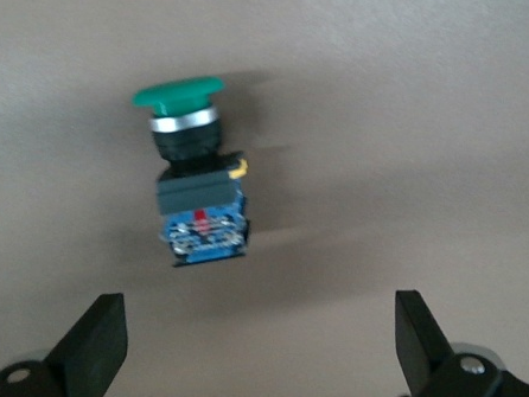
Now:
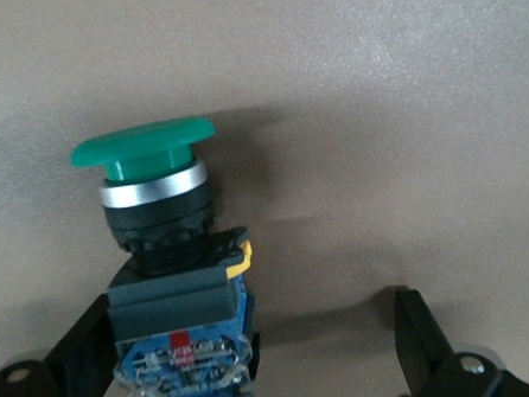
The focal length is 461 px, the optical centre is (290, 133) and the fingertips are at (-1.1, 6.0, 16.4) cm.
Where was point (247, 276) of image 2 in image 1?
[242, 183]
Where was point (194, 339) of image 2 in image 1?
[208, 215]
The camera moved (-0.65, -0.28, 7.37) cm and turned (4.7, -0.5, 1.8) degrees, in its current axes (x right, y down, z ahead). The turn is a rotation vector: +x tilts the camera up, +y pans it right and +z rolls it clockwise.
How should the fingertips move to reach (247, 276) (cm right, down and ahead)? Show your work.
Match in image 1: (242, 183)
Lens distortion: small
With the camera's turn undone = (242, 183) rotated by (-4.7, 0.5, -1.8) degrees = (248, 223)
Disparity in y = 223 − 276 = -53 px
Pixels from centre = 223 − 133 = 90 px
Depth = (focal length × move down − pixels from centre × move ahead) ÷ disparity = (461 × (-0.28) − 90 × 7.37) ÷ (-53) = (-129.08 − 663.3) ÷ (-53) = -792.38 ÷ (-53) = 15.0 cm
Right of the camera = (x − centre x) × depth ÷ focal length = (247 − 290) × 15.0 ÷ 461 = -1.4 cm
Down from the camera = (y − centre y) × depth ÷ focal length = (276 − 133) × 15.0 ÷ 461 = 4.7 cm
From the fingertips = (right, down, depth) − fingertips = (-1.4, 4.7, 15.0) − (-1.1, 6.0, 16.4) = (-0.3, -1.3, -1.4) cm
Between the fingers? maybe
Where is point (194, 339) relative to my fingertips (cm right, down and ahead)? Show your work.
Match in image 1: (208, 215)
Lens distortion: small
With the camera's turn undone = (208, 215) rotated by (-4.7, 0.5, -1.8) degrees = (214, 257)
Disparity in y = 257 − 339 = -82 px
Pixels from centre = 257 − 133 = 124 px
Depth = (focal length × move down − pixels from centre × move ahead) ÷ disparity = (461 × (-0.28) − 124 × 7.37) ÷ (-82) = (-129.08 − 913.88) ÷ (-82) = -1042.96 ÷ (-82) = 12.7 cm
Right of the camera = (x − centre x) × depth ÷ focal length = (194 − 290) × 12.7 ÷ 461 = -2.6 cm
Down from the camera = (y − centre y) × depth ÷ focal length = (339 − 133) × 12.7 ÷ 461 = 5.7 cm
From the fingertips = (right, down, depth) − fingertips = (-2.6, 5.7, 12.7) − (-1.1, 6.0, 16.4) = (-1.5, -0.3, -3.7) cm
Between the fingers? maybe
